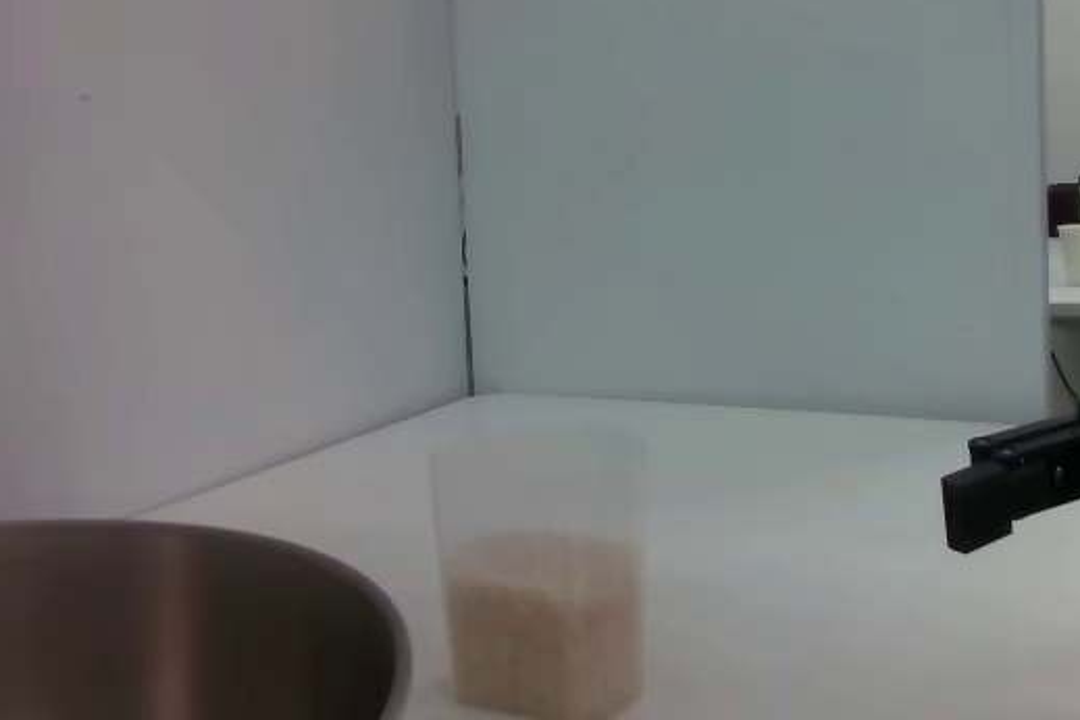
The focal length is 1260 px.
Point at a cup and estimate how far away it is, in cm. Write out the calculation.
Pixel: (544, 571)
Edge pixels: (442, 576), (642, 572)
Span in pixels = sqrt((642 - 442)^2 + (576 - 572)^2) = 200 px
Physical span ≈ 6.2 cm
Depth = focal length * physical span / span in pixels = 1260 * 6.2 / 200 = 39.1 cm
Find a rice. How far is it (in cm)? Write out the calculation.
Pixel: (544, 623)
Edge pixels: (450, 626), (639, 626)
Span in pixels = 639 - 450 = 189 px
Physical span ≈ 5.9 cm
Depth = focal length * physical span / span in pixels = 1260 * 5.9 / 189 = 39.3 cm
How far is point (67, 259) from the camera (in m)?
0.595
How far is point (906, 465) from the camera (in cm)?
66.4
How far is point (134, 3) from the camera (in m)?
0.630
